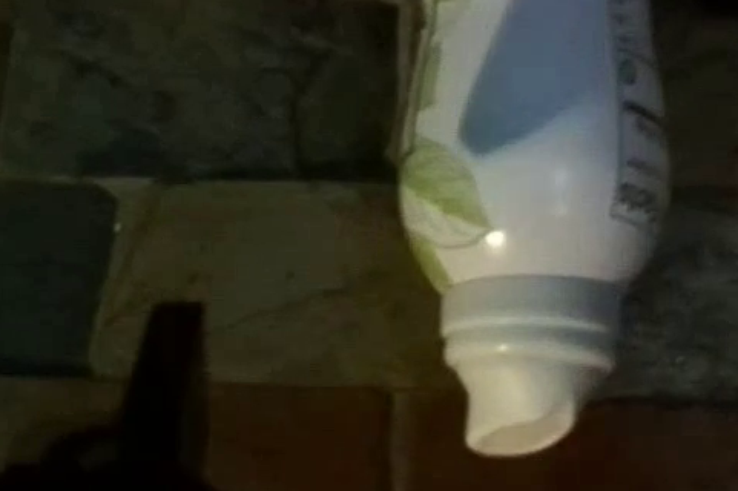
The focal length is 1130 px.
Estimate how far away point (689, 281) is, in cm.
24.6
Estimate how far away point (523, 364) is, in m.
0.201
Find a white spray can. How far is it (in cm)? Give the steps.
Position in the image: (534, 152)
Edges: (412, 82), (656, 75)
Size in pixels = √((656 - 412)² + (82 - 75)²) = 244 px
True size ≈ 4.6 cm
Depth = focal length × true size / size in pixels = 1130 × 4.6 / 244 = 21.3 cm
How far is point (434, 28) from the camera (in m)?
0.222
